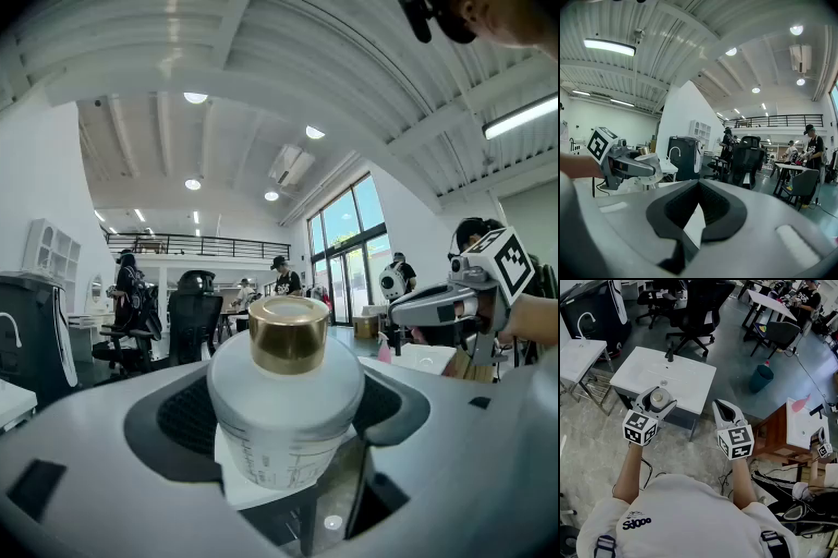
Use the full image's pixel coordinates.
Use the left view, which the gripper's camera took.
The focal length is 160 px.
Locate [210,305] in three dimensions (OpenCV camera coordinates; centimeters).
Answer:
(-51.4, 19.3, 118.7)

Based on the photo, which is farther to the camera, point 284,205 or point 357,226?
point 284,205

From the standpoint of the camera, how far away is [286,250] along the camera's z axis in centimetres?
698.0

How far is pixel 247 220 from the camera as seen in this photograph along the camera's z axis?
6303 millimetres

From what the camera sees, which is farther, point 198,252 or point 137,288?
point 198,252

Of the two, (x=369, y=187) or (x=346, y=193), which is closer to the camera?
(x=369, y=187)

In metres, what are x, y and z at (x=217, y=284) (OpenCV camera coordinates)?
(-2.233, 0.177, 5.782)

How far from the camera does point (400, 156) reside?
1314mm

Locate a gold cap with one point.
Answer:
(287, 334)

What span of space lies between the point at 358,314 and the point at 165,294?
19.938 feet

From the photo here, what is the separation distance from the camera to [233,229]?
240.59 inches

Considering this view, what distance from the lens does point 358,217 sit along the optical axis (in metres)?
4.37

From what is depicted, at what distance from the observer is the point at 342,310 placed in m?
4.87

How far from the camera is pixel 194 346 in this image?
3.369ft

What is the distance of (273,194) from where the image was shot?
551.9 centimetres

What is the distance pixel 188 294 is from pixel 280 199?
6.51 meters

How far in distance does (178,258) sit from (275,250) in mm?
3697

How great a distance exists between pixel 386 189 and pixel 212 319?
14.263 ft
